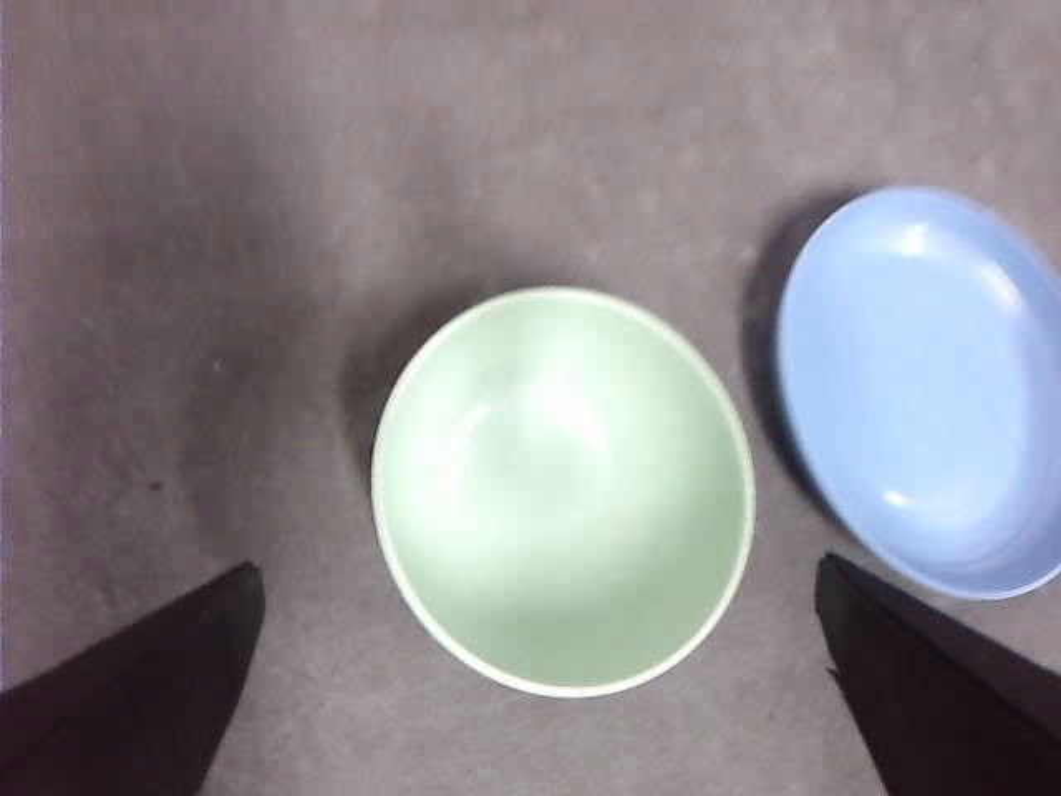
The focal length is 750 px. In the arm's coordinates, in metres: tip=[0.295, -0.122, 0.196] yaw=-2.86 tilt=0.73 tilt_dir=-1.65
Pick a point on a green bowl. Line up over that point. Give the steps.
Green bowl: at (566, 493)
Spot straight below the gripper: (430, 612)
Gap right in the picture ≈ 0.060 m
Gap up in the picture ≈ 0.048 m
Picture right, in the arm's axes = (cos(yaw), sin(yaw)) = (cos(-2.86), sin(-2.86)) = (-0.961, -0.278)
Picture up, in the arm's axes = (-sin(yaw), cos(yaw)) = (0.278, -0.961)
Move = gap right * picture right + gap up * picture up = 0.060 * (-0.961, -0.278) + 0.048 * (0.278, -0.961) = (-0.044, -0.063) m
Target = tip + move = (0.295, -0.122) + (-0.044, -0.063) = (0.251, -0.185) m
Distance to move = sqrt((-0.044)^2 + (-0.063)^2) = 0.077 m
Already lined up (within 0.02 m)? 0.077 >= 0.02, so no
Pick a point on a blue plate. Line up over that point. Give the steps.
Blue plate: at (919, 324)
Spot straight below the gripper: (430, 612)
Gap right in the picture ≈ 0.249 m
Gap up in the picture ≈ 0.145 m
Picture right, in the arm's axes = (cos(yaw), sin(yaw)) = (cos(-2.86), sin(-2.86)) = (-0.961, -0.278)
Picture up, in the arm's axes = (-sin(yaw), cos(yaw)) = (0.278, -0.961)
Move = gap right * picture right + gap up * picture up = 0.249 * (-0.961, -0.278) + 0.145 * (0.278, -0.961) = (-0.199, -0.209) m
Target = tip + move = (0.295, -0.122) + (-0.199, -0.209) = (0.096, -0.331) m
Distance to move = sqrt((-0.199)^2 + (-0.209)^2) = 0.289 m
Already lined up (within 0.02 m)? 0.289 >= 0.02, so no
